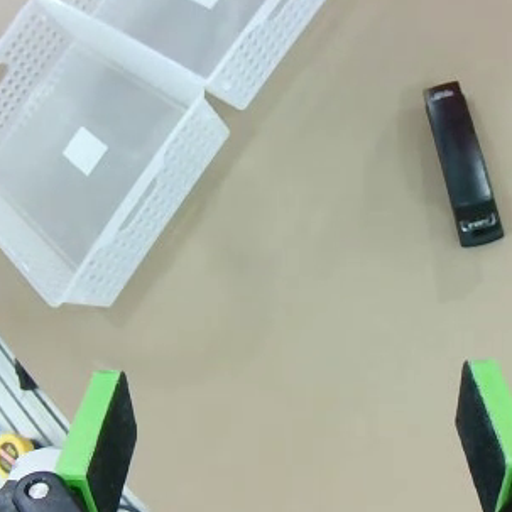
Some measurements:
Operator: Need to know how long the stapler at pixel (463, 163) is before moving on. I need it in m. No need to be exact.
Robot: 0.12 metres
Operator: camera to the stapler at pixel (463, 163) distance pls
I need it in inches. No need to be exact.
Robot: 16 inches
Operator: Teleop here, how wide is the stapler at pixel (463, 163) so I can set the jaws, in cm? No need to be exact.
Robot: 3 centimetres
